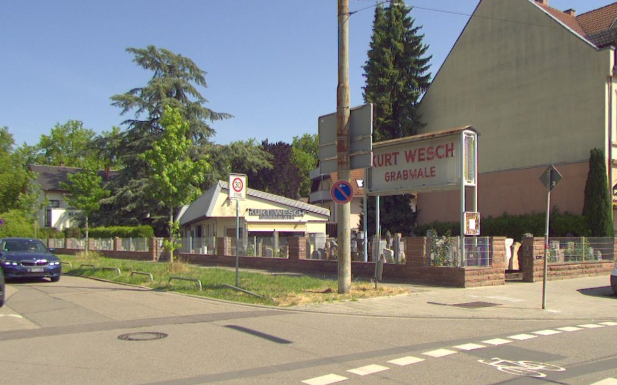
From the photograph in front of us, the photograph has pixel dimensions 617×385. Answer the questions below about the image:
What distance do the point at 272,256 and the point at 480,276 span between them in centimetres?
879

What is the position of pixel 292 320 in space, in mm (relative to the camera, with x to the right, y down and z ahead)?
(-279, 2135, 9331)

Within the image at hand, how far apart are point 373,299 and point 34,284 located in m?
10.1

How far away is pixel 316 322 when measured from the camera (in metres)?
9.15

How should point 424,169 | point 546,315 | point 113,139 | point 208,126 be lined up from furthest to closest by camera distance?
point 208,126 > point 113,139 > point 424,169 > point 546,315

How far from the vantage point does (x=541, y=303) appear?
40.5ft

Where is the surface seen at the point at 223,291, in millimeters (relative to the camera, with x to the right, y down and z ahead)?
(-2016, 2258, 12710)

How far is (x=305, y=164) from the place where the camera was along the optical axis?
47.3ft

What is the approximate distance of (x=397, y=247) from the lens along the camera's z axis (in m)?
16.7

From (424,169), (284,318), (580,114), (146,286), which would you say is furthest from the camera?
(580,114)

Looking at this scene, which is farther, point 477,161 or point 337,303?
point 477,161

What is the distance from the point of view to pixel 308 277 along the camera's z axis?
16814 mm

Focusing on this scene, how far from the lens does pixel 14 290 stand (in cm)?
1382

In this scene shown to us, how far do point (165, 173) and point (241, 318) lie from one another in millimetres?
12021

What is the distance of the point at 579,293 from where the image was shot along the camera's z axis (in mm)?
14847

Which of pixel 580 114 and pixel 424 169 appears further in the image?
pixel 580 114

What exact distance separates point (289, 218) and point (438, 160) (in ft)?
47.7

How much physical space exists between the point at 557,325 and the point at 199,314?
6245mm

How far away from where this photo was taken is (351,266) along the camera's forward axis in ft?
59.7

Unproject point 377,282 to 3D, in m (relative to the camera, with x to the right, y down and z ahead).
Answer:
(2.05, 2.60, 16.23)

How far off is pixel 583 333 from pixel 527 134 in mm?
24194

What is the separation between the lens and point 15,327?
8.33m

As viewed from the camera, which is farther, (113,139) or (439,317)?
(113,139)
